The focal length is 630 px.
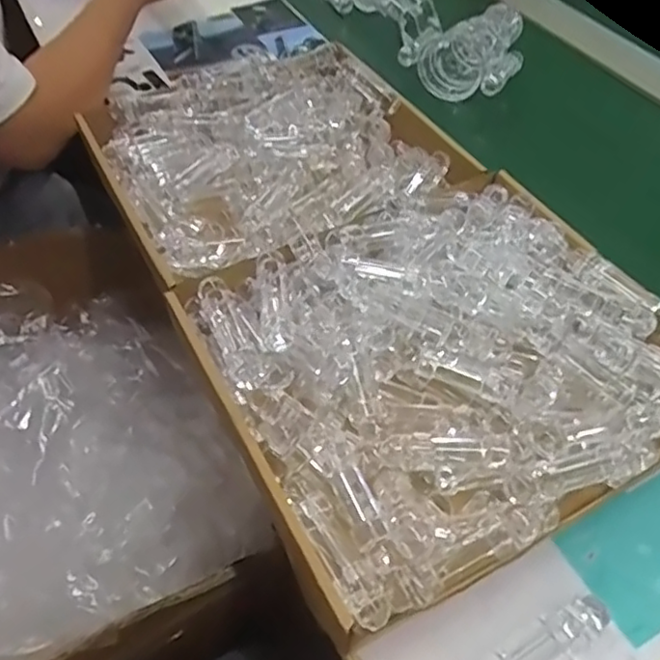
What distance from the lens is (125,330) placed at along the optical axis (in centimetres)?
66.6

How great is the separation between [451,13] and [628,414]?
2.210ft

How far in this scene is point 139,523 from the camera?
557mm

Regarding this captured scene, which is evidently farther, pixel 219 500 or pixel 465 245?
pixel 219 500

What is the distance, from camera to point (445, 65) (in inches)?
30.08

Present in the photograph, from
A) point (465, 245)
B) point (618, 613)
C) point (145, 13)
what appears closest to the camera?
point (618, 613)

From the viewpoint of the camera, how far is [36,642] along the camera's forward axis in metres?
0.50

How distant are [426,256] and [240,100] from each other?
30.3 cm

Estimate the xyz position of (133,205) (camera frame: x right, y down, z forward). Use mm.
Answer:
(-168, -107, 536)

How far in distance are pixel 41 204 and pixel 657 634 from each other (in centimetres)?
76.0

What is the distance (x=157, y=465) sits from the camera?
616 millimetres

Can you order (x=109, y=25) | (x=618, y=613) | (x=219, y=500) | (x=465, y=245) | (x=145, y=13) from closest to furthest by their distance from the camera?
(x=618, y=613) → (x=465, y=245) → (x=219, y=500) → (x=109, y=25) → (x=145, y=13)

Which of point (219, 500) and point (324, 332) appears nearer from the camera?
point (324, 332)

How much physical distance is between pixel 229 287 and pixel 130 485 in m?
0.25

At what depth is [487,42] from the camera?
744 mm

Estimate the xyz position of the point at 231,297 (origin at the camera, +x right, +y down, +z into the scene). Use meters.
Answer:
(-0.073, -0.024, 0.460)

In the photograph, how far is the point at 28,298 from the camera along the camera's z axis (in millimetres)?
667

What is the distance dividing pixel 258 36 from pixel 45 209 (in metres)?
0.35

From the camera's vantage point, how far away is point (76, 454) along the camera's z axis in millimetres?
582

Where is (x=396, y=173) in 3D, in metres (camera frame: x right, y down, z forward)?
(0.062, -0.147, 0.588)

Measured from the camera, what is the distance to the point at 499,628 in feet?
1.23

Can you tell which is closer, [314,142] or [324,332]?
[324,332]
